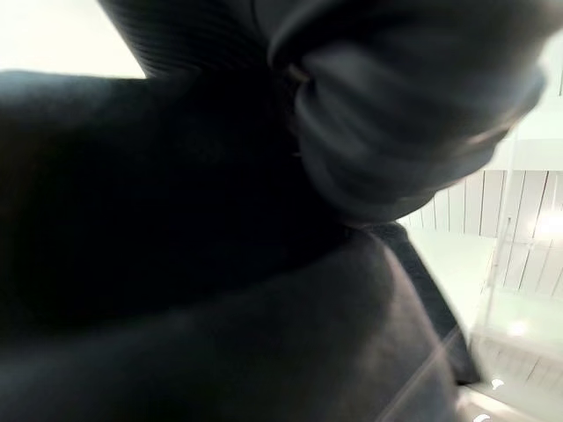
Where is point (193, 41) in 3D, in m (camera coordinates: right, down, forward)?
(-0.047, -0.091, 0.136)

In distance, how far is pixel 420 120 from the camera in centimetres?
6.3

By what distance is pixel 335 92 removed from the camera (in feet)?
0.216

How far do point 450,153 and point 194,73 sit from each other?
0.085 m

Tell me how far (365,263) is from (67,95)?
0.134 meters

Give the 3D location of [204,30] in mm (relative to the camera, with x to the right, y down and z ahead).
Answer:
(-45, -104, 146)

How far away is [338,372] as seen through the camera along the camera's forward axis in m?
0.104

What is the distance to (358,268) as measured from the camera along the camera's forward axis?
11.5 cm

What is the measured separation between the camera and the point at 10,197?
0.291ft

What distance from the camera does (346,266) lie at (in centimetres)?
11.3

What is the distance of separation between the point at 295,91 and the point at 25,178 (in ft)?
0.310

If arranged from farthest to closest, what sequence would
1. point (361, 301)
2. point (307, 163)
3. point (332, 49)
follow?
point (361, 301), point (307, 163), point (332, 49)

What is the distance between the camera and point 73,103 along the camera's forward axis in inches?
3.88

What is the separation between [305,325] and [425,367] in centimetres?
6.0

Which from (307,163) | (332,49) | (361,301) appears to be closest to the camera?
(332,49)

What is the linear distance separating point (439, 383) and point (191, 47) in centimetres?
19.4

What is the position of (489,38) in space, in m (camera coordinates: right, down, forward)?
(0.042, -0.039, 0.057)

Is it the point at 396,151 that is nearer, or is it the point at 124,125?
the point at 396,151

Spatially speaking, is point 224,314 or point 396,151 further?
point 224,314

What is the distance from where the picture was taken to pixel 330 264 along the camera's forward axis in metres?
0.111

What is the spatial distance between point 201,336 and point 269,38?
0.093m

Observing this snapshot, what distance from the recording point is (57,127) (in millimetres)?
98
